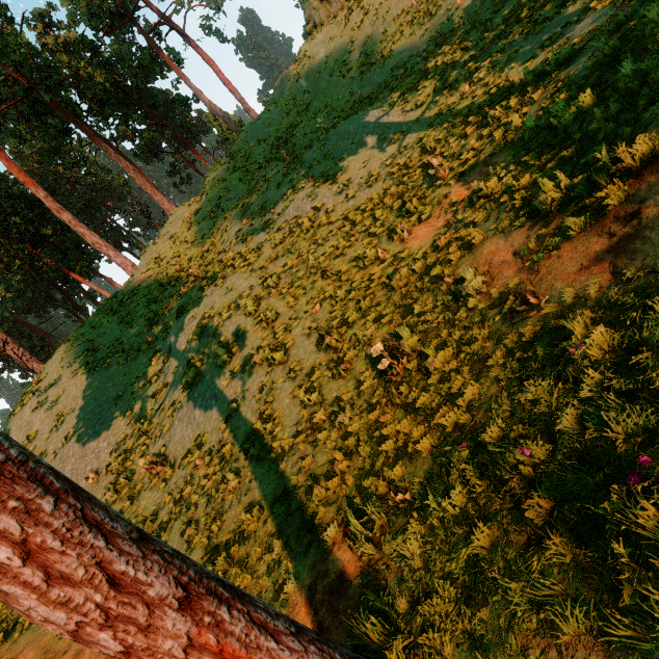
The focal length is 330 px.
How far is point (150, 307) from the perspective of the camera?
1857 cm

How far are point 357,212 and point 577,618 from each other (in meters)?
11.6

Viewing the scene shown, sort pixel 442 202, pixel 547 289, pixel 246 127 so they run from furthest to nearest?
1. pixel 246 127
2. pixel 442 202
3. pixel 547 289

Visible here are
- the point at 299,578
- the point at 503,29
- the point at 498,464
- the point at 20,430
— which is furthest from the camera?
the point at 20,430

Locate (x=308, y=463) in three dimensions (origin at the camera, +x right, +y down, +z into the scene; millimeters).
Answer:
(-395, 2456, 6125)

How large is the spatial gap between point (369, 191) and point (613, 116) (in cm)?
851

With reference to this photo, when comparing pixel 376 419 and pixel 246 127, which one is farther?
pixel 246 127

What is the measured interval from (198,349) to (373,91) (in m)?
16.8

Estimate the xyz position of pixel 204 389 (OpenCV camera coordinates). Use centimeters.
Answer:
(-391, 186, 1038)

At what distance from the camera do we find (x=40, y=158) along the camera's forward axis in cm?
5124

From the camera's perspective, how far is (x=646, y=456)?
2.18m

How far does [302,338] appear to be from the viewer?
8883mm

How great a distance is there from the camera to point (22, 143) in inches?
1137

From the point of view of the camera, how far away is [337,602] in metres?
4.09

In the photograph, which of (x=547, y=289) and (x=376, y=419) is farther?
(x=376, y=419)

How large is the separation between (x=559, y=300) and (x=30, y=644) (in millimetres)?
12545

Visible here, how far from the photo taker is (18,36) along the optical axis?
2117 centimetres

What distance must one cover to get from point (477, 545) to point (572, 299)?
2.84 meters

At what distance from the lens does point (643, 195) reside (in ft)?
12.3

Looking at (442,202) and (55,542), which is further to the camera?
(442,202)

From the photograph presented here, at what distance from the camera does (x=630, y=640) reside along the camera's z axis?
6.49 ft

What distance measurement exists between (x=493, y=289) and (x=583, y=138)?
317cm

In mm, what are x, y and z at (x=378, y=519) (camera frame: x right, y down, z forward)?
(615, 2370, 4164)
